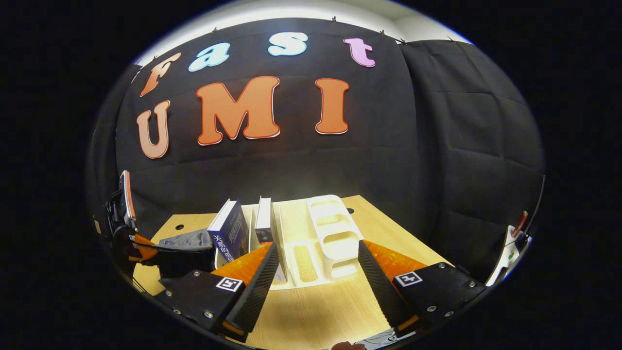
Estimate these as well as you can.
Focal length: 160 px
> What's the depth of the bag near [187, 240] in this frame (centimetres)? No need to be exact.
37 centimetres
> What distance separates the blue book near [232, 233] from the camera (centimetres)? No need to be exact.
26 centimetres
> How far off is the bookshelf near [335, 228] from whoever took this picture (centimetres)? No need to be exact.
36 centimetres
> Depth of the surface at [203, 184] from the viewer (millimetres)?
599 millimetres
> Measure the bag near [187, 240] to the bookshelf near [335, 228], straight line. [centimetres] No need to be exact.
51 centimetres
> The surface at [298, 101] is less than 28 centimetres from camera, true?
nope
